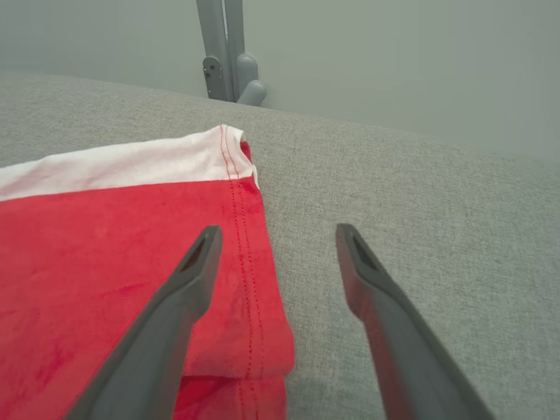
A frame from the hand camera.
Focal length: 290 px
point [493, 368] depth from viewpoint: 136 millimetres
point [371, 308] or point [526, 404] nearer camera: point [371, 308]
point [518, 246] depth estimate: 173 millimetres
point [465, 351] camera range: 139 millimetres
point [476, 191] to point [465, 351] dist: 106 millimetres
